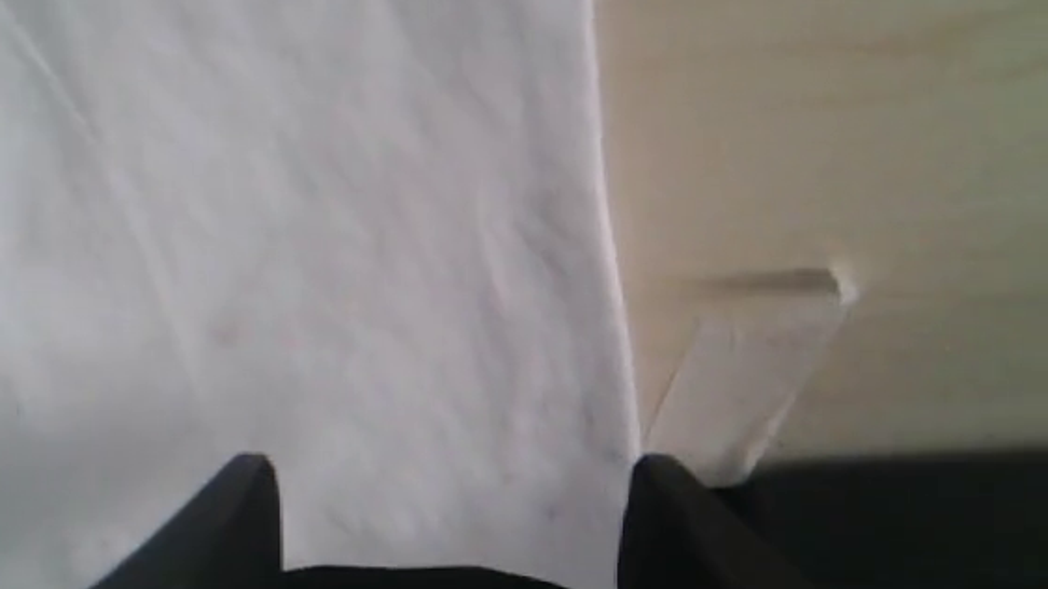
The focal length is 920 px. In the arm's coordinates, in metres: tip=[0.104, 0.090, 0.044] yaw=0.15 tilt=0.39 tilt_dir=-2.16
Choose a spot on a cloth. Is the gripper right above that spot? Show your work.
Cloth: at (230, 166)
Spot straight below the gripper: (519, 313)
Error right in the image: about -0.051 m
Error up in the image: about 0.020 m
Image right, in the arm's axes = (cos(yaw), sin(yaw)) = (cos(0.15), sin(0.15)) = (0.989, 0.149)
Image up, in the arm's axes = (-sin(yaw), cos(yaw)) = (-0.149, 0.989)
Move = error right * image right + error up * image up = -0.051 * (0.989, 0.149) + 0.020 * (-0.149, 0.989) = (-0.053, 0.012) m
New position = tip + move = (0.104, 0.090) + (-0.053, 0.012) = (0.051, 0.102) m
Length of the move = sqrt((-0.053)^2 + 0.012^2) = 0.054 m
Lined up (within 0.02 m)? 0.054 >= 0.02, so no
